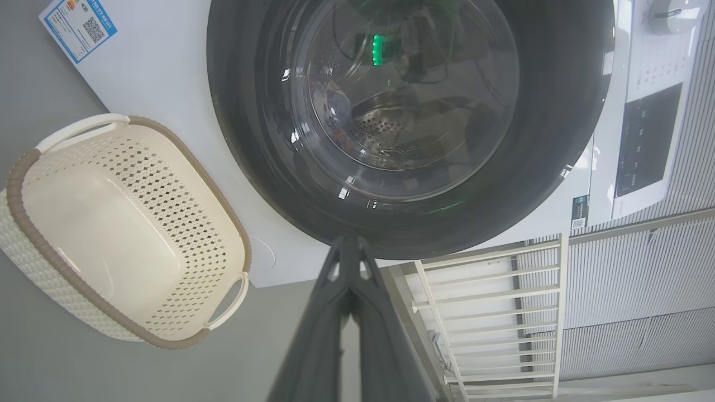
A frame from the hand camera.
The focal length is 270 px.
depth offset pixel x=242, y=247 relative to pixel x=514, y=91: 15 cm.
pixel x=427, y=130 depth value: 37 cm.
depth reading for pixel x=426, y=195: 40 cm.
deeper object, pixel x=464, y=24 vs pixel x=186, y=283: Pixel x=186, y=283.
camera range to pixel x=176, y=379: 41 cm.
